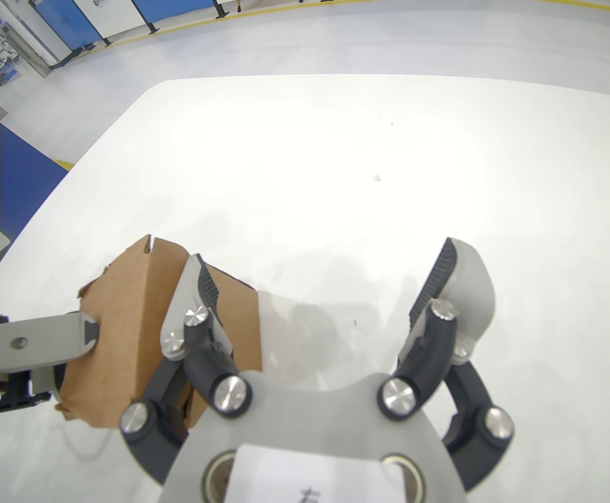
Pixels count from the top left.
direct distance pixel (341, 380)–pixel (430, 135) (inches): 10.0
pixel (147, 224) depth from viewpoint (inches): 10.5
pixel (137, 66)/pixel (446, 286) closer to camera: pixel (446, 286)
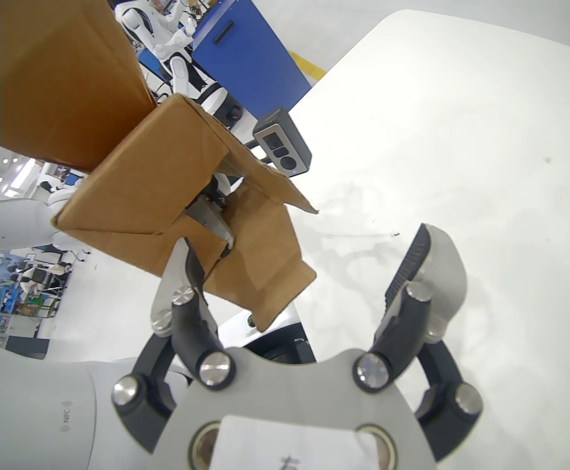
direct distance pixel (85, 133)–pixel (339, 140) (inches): 17.2
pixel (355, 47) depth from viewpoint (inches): 21.5
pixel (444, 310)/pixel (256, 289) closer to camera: pixel (444, 310)
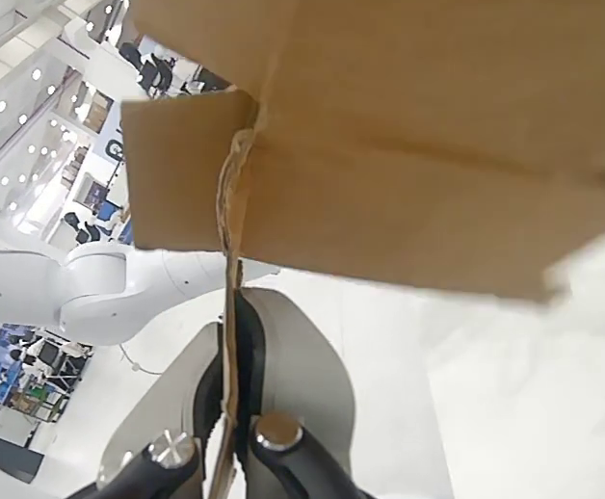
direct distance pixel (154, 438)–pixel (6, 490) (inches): 16.2
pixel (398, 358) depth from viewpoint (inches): 61.3
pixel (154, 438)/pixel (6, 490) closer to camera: pixel (154, 438)
